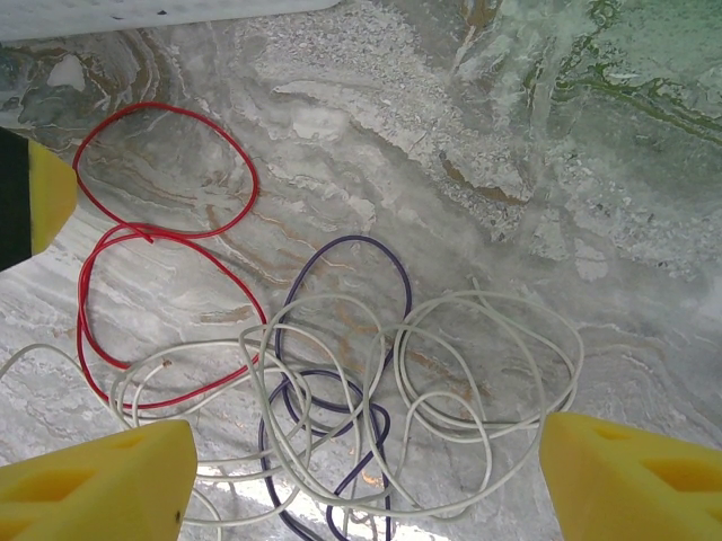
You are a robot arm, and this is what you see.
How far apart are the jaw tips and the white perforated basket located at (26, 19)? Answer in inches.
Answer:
10.7
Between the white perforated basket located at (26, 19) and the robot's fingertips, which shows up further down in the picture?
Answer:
the robot's fingertips
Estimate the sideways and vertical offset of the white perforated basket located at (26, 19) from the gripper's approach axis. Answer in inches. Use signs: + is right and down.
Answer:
-6.7, -3.7
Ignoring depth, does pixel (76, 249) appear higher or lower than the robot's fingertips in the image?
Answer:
higher
